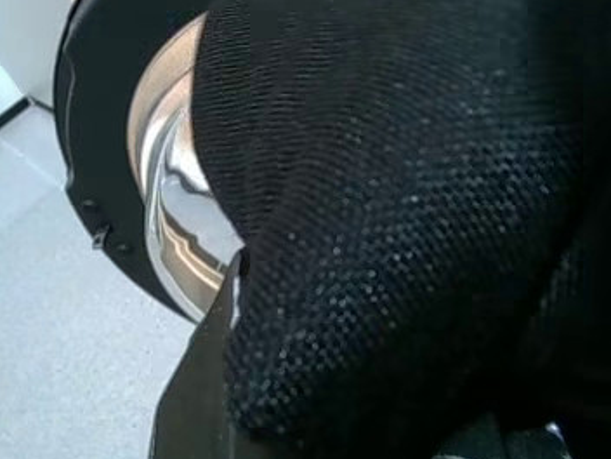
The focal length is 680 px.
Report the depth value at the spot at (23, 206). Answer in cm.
Depth: 143.4 centimeters.

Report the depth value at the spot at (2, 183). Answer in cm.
Depth: 154.7 centimeters.

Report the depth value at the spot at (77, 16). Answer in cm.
Depth: 40.9 centimeters.

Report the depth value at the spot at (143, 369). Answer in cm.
Depth: 101.0 centimeters.

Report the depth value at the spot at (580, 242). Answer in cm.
Depth: 7.9 centimeters.

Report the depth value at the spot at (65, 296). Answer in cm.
Depth: 118.5 centimeters.

